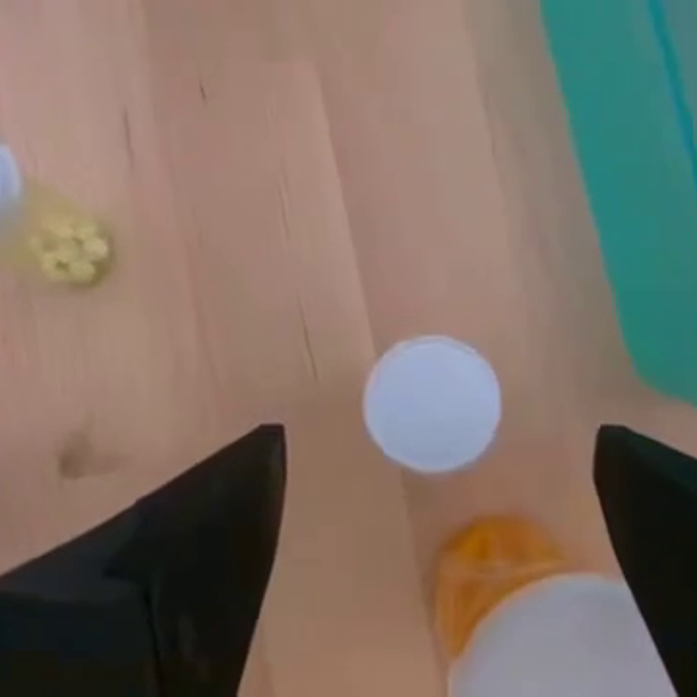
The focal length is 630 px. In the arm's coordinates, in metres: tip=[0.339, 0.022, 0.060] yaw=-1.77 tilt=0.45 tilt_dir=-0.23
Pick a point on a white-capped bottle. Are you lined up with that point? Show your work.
White-capped bottle: at (430, 403)
Going straight down, the gripper lands at: (435, 453)
Error right in the image ≈ -0.001 m
Error up in the image ≈ 0.009 m
Image right, in the arm's axes = (cos(yaw), sin(yaw)) = (cos(-1.77), sin(-1.77)) = (-0.198, -0.980)
Image up, in the arm's axes = (-sin(yaw), cos(yaw)) = (0.980, -0.198)
Move = error right * image right + error up * image up = -0.001 * (-0.198, -0.980) + 0.009 * (0.980, -0.198) = (0.009, -0.001) m
Target = tip + move = (0.339, 0.022) + (0.009, -0.001) = (0.348, 0.021) m
Distance to move = sqrt(0.009^2 + (-0.001)^2) = 0.009 m
Lined up (within 0.02 m)? 0.009 < 0.02, so yes
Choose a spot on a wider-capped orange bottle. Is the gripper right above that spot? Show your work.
Wider-capped orange bottle: at (541, 618)
Going straight down, the gripper lands at: (435, 453)
Error right in the image ≈ 0.017 m
Error up in the image ≈ -0.027 m
Image right, in the arm's axes = (cos(yaw), sin(yaw)) = (cos(-1.77), sin(-1.77)) = (-0.198, -0.980)
Image up, in the arm's axes = (-sin(yaw), cos(yaw)) = (0.980, -0.198)
Move = error right * image right + error up * image up = 0.017 * (-0.198, -0.980) + (-0.027) * (0.980, -0.198) = (-0.030, -0.011) m
Target = tip + move = (0.339, 0.022) + (-0.030, -0.011) = (0.309, 0.011) m
Distance to move = sqrt((-0.030)^2 + (-0.011)^2) = 0.032 m
Lined up (within 0.02 m)? 0.032 >= 0.02, so no
